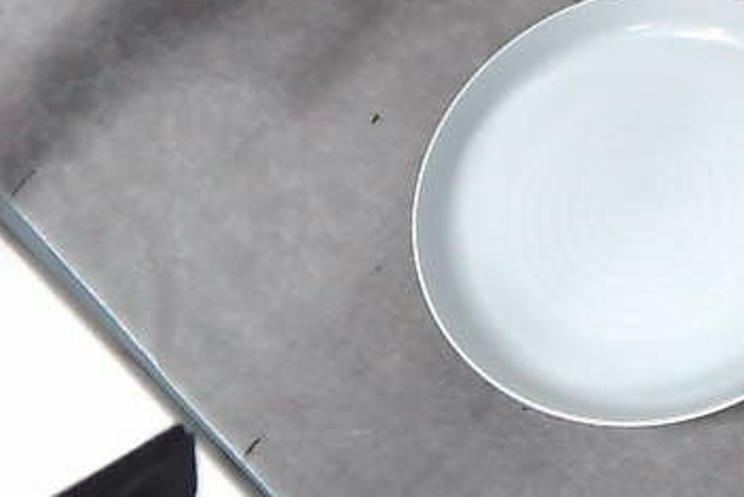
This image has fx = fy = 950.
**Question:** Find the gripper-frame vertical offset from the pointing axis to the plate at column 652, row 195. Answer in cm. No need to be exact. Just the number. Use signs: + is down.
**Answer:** 6

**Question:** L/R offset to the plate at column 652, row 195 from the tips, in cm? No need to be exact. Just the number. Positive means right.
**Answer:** 7

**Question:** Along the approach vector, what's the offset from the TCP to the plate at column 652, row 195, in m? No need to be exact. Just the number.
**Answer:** 0.25

